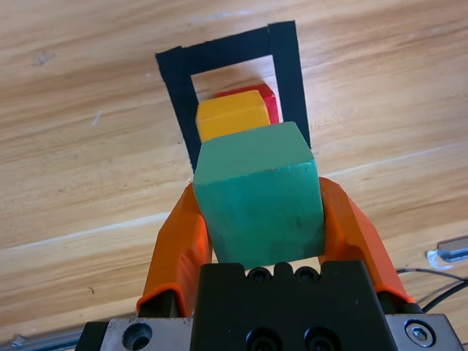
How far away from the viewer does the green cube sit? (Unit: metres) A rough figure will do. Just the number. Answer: 0.11
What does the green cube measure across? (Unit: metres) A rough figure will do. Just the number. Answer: 0.04
